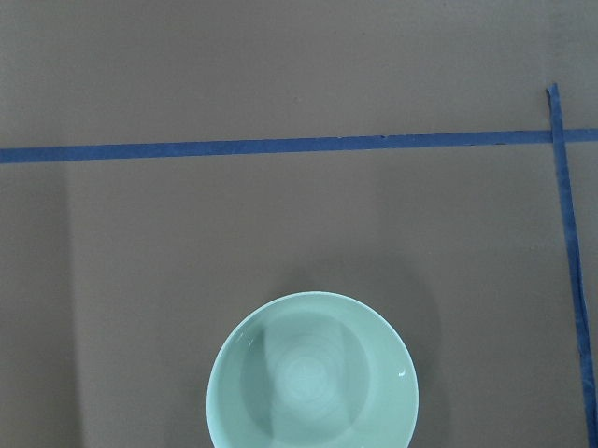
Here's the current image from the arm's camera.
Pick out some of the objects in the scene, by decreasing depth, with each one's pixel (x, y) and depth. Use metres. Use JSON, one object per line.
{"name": "blue tape strip", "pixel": [572, 242], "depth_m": 0.313}
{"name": "light green bowl", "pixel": [306, 370], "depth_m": 0.284}
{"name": "blue tape strip", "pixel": [76, 153], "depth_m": 0.282}

